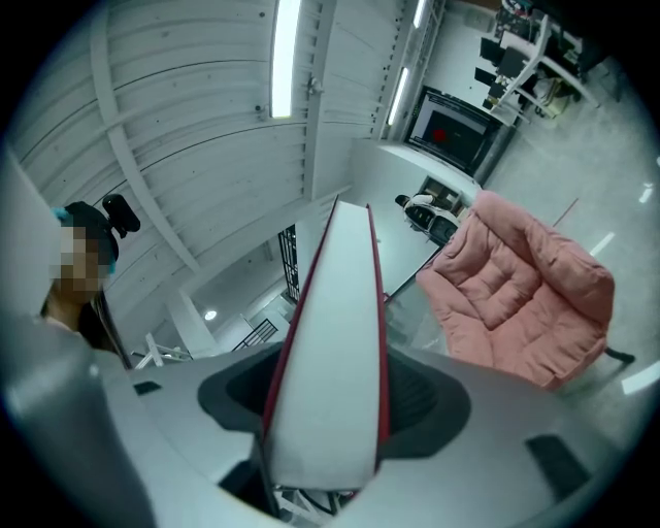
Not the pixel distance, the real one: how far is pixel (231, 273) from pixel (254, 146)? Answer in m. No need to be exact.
approx. 4.0m

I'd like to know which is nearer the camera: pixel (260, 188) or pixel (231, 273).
pixel (260, 188)

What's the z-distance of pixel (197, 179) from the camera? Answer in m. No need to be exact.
approx. 1.1m

